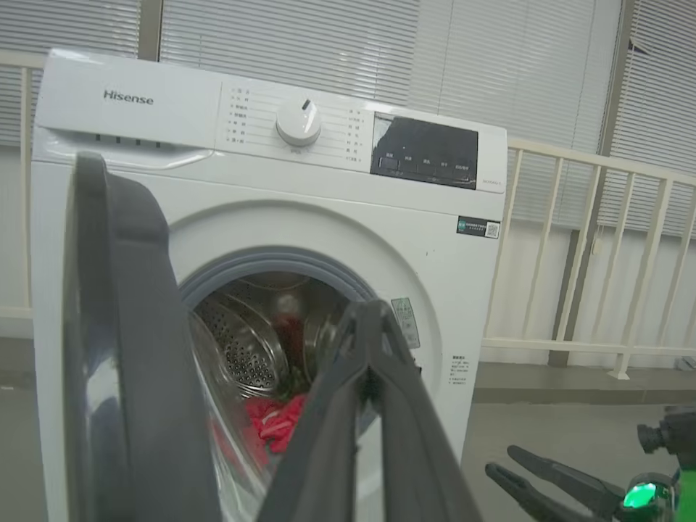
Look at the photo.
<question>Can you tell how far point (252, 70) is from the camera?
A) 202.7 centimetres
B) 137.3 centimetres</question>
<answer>B)</answer>
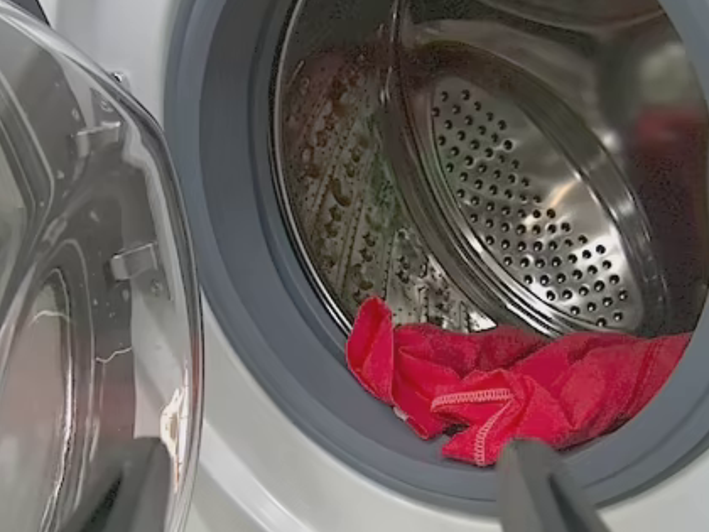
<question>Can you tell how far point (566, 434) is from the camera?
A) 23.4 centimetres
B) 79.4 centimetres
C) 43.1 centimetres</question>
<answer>C)</answer>
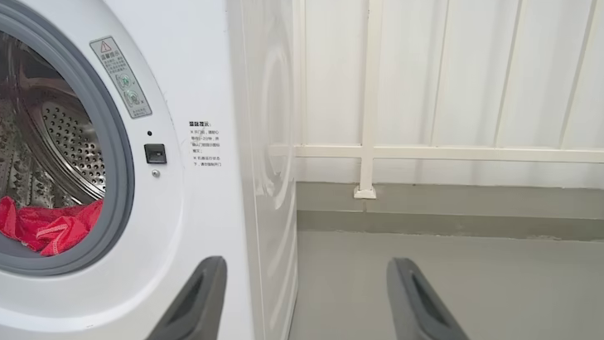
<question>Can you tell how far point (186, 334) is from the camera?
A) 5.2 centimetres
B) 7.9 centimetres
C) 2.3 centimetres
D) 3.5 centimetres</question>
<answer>B)</answer>
